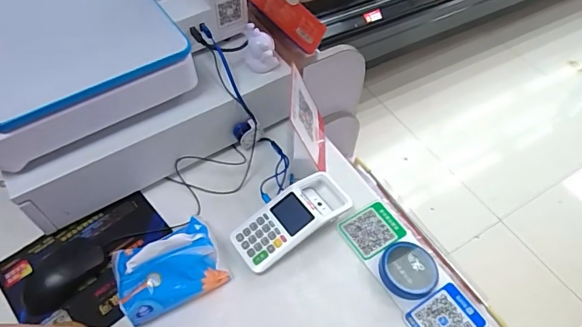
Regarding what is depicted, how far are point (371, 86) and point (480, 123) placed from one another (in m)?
0.798

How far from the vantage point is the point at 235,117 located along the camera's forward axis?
0.637 m

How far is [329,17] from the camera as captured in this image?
144.5 cm

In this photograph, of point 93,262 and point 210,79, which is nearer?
point 93,262

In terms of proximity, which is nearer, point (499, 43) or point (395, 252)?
point (395, 252)

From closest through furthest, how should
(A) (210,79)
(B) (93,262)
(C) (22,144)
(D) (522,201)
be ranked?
(C) (22,144), (B) (93,262), (A) (210,79), (D) (522,201)

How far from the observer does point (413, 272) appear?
568mm

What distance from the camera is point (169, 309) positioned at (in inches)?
21.06

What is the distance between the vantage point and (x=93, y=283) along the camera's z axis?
1.835ft

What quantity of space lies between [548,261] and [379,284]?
4.364 ft

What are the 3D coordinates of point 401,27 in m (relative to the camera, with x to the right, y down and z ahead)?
(0.391, -0.484, 1.514)

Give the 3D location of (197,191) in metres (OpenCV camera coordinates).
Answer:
(-0.145, 0.043, 0.656)

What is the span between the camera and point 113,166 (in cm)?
56.9

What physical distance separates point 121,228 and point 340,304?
32.4cm

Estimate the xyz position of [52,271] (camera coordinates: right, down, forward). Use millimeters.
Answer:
(-305, 138, 546)

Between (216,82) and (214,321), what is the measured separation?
328mm

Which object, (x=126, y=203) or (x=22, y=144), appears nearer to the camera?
(x=22, y=144)

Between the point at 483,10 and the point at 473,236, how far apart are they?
0.870 m

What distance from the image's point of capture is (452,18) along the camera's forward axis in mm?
1610

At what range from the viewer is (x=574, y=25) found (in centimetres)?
185.3

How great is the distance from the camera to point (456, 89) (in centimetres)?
181.8

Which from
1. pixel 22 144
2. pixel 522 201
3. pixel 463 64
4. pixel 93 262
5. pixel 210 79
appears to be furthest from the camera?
pixel 463 64

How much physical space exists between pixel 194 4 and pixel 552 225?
1515 millimetres
